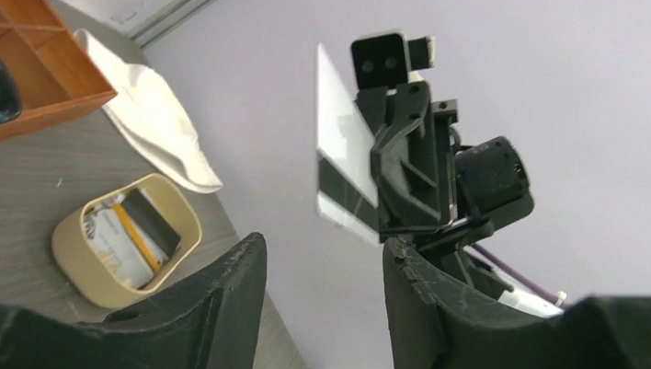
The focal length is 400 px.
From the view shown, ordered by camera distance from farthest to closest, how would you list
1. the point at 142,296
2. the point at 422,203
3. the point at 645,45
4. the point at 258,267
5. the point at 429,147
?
1. the point at 645,45
2. the point at 142,296
3. the point at 429,147
4. the point at 422,203
5. the point at 258,267

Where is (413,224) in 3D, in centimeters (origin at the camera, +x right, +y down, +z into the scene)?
(5.1, 2.3, 22.9)

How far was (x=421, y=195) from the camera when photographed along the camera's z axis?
242 mm

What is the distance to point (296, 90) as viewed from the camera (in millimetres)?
725

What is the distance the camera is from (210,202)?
26.77 inches

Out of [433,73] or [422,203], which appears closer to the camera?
[422,203]

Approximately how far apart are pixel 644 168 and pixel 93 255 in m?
0.757

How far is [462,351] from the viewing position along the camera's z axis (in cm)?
5.9

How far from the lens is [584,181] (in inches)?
24.86

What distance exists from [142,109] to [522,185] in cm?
52.9

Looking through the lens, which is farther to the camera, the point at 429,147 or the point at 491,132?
the point at 491,132

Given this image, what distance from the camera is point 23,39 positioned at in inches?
15.42

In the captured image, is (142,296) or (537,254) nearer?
(142,296)

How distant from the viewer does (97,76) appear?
1.578 ft

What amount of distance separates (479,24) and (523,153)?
0.745ft

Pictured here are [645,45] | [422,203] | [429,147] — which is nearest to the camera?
[422,203]

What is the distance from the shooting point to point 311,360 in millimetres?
708

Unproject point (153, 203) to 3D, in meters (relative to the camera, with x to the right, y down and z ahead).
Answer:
(-0.216, 0.024, 0.498)

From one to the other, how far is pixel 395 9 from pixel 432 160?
0.529 meters

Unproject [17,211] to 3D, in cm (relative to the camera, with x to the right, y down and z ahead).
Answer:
(-26.5, 2.3, 34.2)

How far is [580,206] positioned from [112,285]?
0.667 m

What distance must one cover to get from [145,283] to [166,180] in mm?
144

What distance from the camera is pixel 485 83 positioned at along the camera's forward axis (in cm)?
66.4
